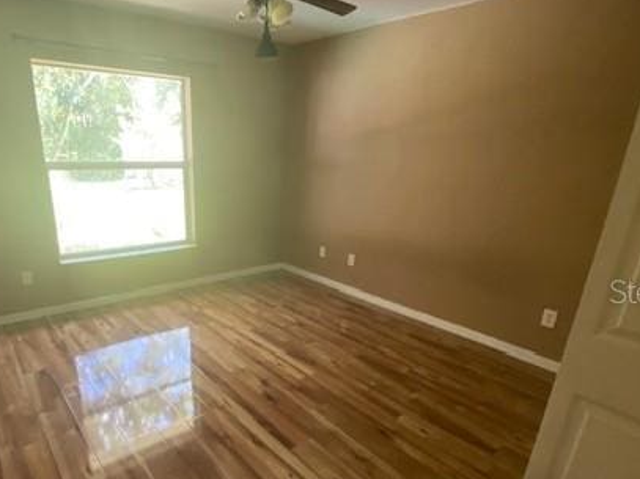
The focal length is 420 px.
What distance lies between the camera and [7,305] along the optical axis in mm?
3054

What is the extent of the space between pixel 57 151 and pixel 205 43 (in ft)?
5.53

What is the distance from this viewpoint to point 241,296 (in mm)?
4135

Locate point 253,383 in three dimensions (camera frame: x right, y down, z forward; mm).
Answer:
(-430, 927, 2534)

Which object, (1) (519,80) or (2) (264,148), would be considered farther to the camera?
(2) (264,148)

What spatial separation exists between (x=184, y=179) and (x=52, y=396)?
2.50 metres

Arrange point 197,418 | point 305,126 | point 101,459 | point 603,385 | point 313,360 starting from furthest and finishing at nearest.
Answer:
point 305,126, point 313,360, point 197,418, point 101,459, point 603,385

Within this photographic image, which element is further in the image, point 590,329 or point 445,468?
point 445,468

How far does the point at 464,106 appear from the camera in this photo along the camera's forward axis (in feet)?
11.5

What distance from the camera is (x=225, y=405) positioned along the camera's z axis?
2.27 metres

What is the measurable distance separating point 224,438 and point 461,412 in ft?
4.53

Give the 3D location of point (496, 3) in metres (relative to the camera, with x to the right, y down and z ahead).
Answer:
(1.15, -1.58, 3.33)

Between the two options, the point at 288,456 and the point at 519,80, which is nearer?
the point at 288,456

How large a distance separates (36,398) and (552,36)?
12.8 feet

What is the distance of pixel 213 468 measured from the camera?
180 centimetres

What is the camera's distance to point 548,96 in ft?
10.3

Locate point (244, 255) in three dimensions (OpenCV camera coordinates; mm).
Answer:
(-905, 202, 4773)

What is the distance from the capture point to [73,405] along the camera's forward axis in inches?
83.2

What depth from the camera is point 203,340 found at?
3085 mm

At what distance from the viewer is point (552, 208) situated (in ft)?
10.3

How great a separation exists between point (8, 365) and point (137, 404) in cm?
109

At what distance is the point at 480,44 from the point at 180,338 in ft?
10.1

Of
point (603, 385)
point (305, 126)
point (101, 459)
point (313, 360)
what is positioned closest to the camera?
point (603, 385)
